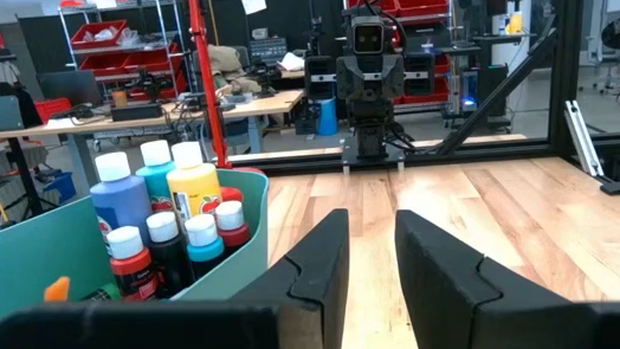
**Question:** I'm trying to figure out how much farther back point <451, 162> is than point <225, 186>. Any idea (centimetres)?
**Answer:** 27.8

**Question:** Let me know the depth of point <285, 105>. (in centimetres)
**Answer:** 216.2

**Question:** Please report the distance between the lens and point <426, 134>. (in centimetres)
**Answer:** 366.8

**Question:** Depth-wise, point <249, 103> or point <489, 236>: which comes first?
**Answer:** point <489, 236>

**Question:** Please report the distance between the lens and point <137, 189>. (in centimetres)
**Answer:** 39.4

